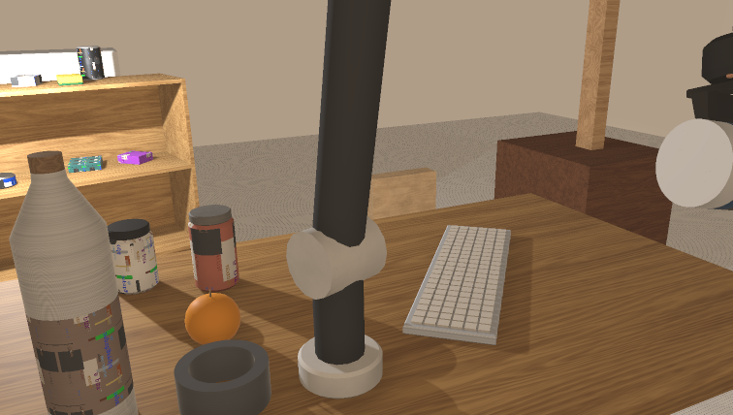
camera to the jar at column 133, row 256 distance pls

37.2 in

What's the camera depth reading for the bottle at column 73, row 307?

22.5 in

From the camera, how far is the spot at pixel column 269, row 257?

43.7 in

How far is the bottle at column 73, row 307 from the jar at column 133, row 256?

15.2 in

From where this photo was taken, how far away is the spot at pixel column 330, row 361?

27.7 in

